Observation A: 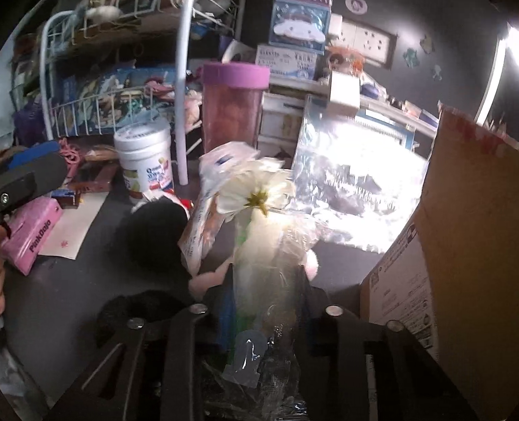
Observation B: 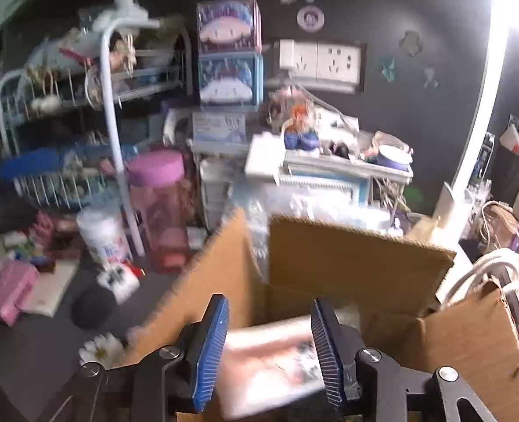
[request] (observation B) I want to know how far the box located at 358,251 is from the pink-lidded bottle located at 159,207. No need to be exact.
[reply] ~249 mm
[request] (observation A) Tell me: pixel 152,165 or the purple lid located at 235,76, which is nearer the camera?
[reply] the purple lid located at 235,76
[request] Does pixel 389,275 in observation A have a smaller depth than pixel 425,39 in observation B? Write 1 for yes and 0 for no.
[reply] 1
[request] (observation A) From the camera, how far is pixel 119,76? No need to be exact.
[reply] ~233 mm
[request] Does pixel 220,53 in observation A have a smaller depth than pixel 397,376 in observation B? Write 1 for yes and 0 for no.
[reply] 0
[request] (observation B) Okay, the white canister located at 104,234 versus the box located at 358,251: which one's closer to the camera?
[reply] the box
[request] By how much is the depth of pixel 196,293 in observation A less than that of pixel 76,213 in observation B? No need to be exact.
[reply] 293 mm
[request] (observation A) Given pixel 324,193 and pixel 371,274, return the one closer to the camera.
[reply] pixel 371,274
